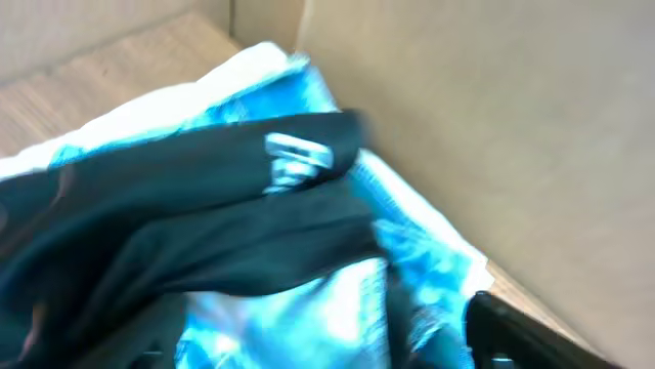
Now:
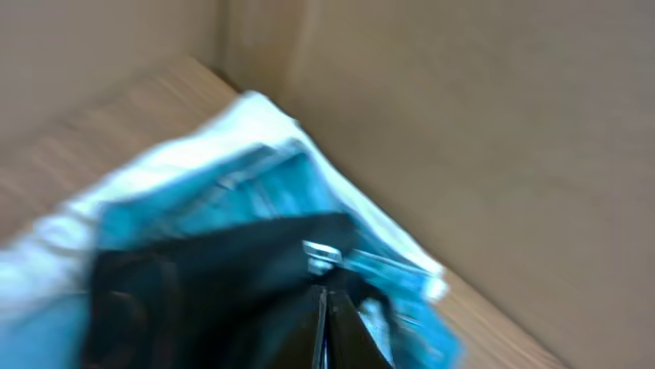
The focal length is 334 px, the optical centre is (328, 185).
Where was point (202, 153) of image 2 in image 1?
[192, 98]
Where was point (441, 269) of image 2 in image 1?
[484, 260]
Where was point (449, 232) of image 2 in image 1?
[496, 209]
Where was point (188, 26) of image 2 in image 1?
out of view
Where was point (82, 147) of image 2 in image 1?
[61, 91]
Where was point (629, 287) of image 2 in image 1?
out of view
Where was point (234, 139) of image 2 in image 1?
[232, 85]
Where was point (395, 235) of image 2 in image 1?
[426, 213]
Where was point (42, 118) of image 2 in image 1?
[16, 55]
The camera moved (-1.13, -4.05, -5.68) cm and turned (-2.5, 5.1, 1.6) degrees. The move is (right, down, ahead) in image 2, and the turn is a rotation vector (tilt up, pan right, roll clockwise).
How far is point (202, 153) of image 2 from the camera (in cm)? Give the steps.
Same point in image 1: (192, 98)
Lens distortion: small
Without the rotation = (192, 98) rotated by (2.5, -5.1, -1.6) degrees = (151, 83)
Disparity in y = 83 - 153 = -70 px
Pixels from centre = 83 - 185 = -102 px
Depth = (focal length * move down - pixels from centre * move ahead) / disparity = (334 * (-4.05) - (-102) * (-5.68)) / (-70) = (-1352.7 - 579.36) / (-70) = -1932.06 / (-70) = 27.6 cm
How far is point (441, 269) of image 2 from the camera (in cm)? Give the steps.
Same point in image 1: (484, 260)
Lens distortion: small
Without the rotation = (484, 260) rotated by (2.5, -5.1, -1.6) degrees = (450, 239)
Disparity in y = 239 - 269 = -30 px
Pixels from centre = 239 - 185 = 54 px
Depth = (focal length * move down - pixels from centre * move ahead) / disparity = (334 * (-4.05) - 54 * (-5.68)) / (-30) = (-1352.7 - (-306.72)) / (-30) = -1045.98 / (-30) = 34.9 cm
